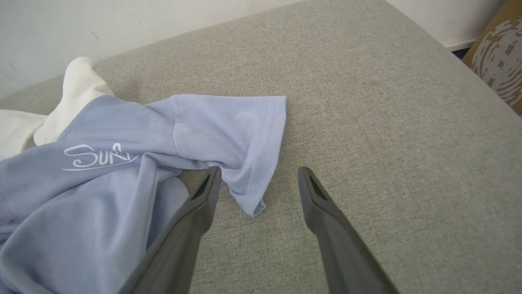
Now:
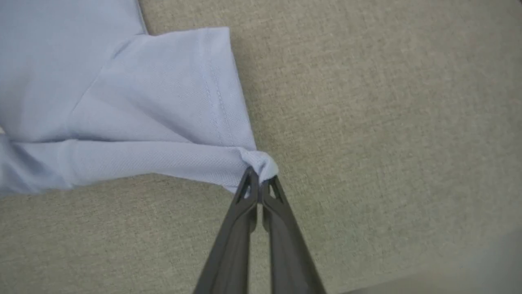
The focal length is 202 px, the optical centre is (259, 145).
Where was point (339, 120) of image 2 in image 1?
[371, 228]
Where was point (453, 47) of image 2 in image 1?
[465, 162]
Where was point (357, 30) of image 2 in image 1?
[377, 148]
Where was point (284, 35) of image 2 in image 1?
[316, 152]
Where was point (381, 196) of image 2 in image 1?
out of view
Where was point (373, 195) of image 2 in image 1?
out of view
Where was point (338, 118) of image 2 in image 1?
[371, 226]
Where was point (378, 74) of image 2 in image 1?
[401, 186]
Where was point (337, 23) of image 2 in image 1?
[359, 142]
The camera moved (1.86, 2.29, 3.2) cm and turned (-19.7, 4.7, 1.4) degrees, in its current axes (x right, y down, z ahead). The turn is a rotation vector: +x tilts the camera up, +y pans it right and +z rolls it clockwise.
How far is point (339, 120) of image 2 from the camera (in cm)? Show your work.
Match in image 1: (371, 228)
Lens distortion: small
Corrected for the turn = (371, 228) rotated by (19.7, -4.7, -1.4) degrees = (344, 150)
Parallax in y = 150 − 120 = 30 px
Pixels from centre = 150 − 145 = 5 px
Depth = (focal length × move down − pixels from centre × move ahead) / parallax = (202 × 2.29 − 5 × 3.2) / 30 = (462.58 − 16) / 30 = 446.58 / 30 = 14.9 cm
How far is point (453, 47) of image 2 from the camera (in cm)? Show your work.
Match in image 1: (465, 162)
Lens distortion: too large to triangulate
Depth ≈ 14.0 cm
